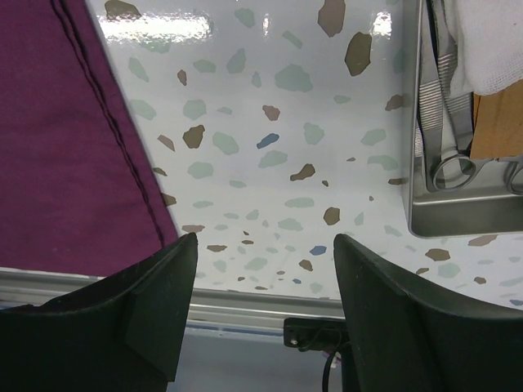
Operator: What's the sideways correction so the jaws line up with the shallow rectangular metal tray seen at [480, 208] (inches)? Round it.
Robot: Right 6 in
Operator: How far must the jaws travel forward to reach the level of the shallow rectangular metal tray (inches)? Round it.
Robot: 2 in
